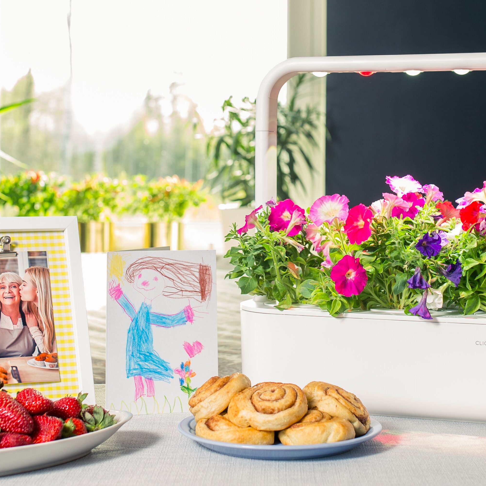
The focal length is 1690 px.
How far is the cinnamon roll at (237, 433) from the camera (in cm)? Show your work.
Endpoints: (196, 423), (274, 439)
Real size: about 8.0 cm
Size in pixels = sqrt((274 - 196)^2 + (439 - 423)^2) = 80 px
Distance from the camera = focal length * real size / size in pixels = 1690 * 8.0 / 80 = 169.0 cm
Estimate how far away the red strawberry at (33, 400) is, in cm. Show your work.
Endpoints: (19, 391), (47, 412)
Real size: about 3.5 cm
Size in pixels = sqrt((47 - 19)^2 + (412 - 391)^2) = 35 px
Distance from the camera = focal length * real size / size in pixels = 1690 * 3.5 / 35 = 169.0 cm
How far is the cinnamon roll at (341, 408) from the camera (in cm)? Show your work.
Endpoints: (302, 388), (370, 427)
Real size: about 8.1 cm
Size in pixels = sqrt((370 - 302)^2 + (427 - 388)^2) = 78 px
Distance from the camera = focal length * real size / size in pixels = 1690 * 8.1 / 78 = 175.5 cm
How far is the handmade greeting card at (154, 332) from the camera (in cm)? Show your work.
Endpoints: (162, 250), (162, 412)
Real size: about 18.2 cm
Size in pixels = 412 - 250 = 162 px
Distance from the camera = focal length * real size / size in pixels = 1690 * 18.2 / 162 = 189.9 cm
